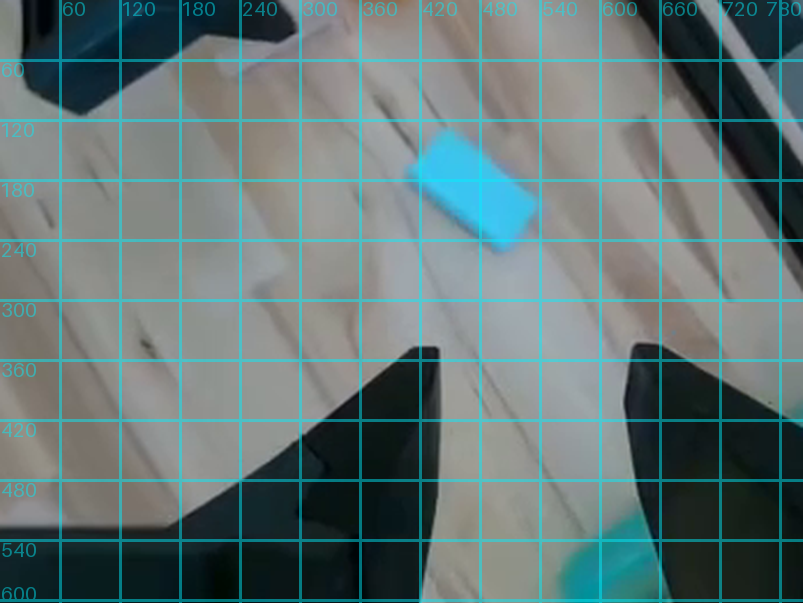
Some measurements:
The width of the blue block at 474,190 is 3.5 cm.
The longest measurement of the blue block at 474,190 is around 6.4 cm.
